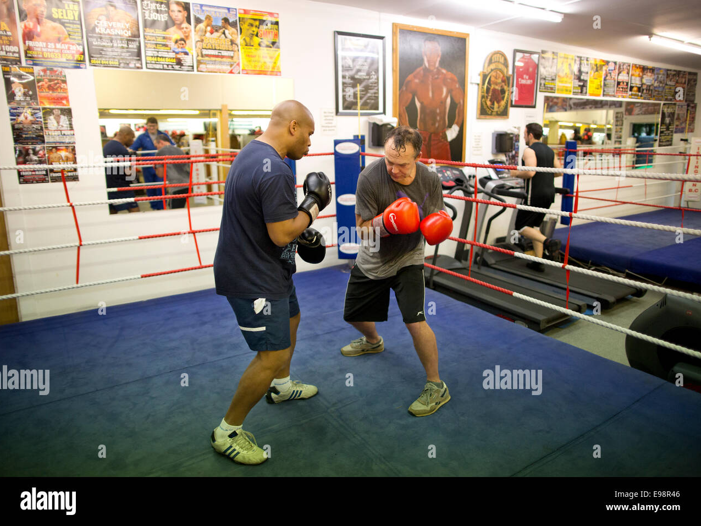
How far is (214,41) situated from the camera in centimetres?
363

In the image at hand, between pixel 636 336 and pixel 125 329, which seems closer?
pixel 636 336

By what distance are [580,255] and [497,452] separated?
159 inches

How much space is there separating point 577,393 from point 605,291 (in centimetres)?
223

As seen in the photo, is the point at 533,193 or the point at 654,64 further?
the point at 654,64

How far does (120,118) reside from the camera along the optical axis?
3395 mm

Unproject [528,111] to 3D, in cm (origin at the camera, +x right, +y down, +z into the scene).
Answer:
(232, -198, 592)

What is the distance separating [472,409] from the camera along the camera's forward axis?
6.58 feet

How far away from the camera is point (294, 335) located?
201cm

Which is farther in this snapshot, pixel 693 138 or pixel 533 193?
pixel 693 138

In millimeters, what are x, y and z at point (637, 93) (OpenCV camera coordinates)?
(4690, -2772, 7421)

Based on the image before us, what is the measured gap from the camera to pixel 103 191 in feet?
11.2

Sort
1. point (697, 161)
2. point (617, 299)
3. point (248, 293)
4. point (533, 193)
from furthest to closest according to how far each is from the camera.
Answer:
point (697, 161), point (533, 193), point (617, 299), point (248, 293)

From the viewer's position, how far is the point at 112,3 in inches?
126

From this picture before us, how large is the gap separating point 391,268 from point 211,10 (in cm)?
279

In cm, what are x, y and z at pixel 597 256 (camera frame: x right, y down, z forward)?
(268, -7, 493)

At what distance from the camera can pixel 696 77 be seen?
8.57 meters

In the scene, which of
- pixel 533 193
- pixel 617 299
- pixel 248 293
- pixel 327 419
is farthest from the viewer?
pixel 533 193

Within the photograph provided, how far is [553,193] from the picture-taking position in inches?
178

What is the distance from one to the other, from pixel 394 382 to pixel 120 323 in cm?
199

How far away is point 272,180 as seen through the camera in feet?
4.84

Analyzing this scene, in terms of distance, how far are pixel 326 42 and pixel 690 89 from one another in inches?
313

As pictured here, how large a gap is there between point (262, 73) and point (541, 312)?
117 inches
